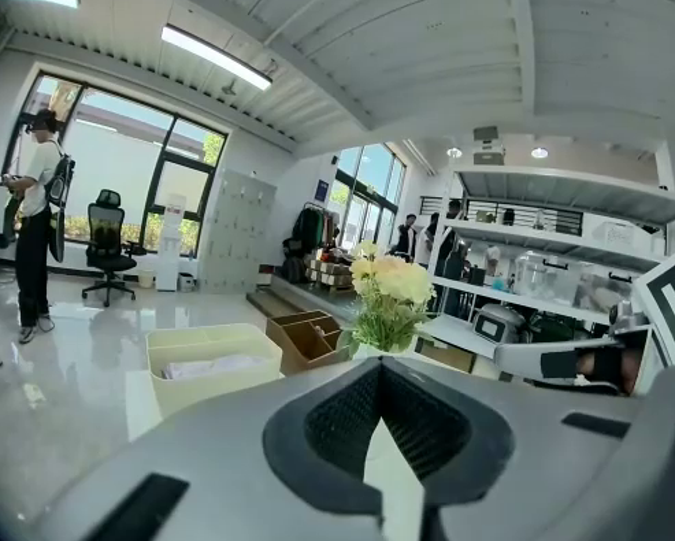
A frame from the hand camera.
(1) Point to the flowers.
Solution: 390,289
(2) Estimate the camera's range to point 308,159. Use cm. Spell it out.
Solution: three hundred eighty-six centimetres
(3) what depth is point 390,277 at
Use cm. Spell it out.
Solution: twenty-seven centimetres
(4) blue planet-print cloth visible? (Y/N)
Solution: N
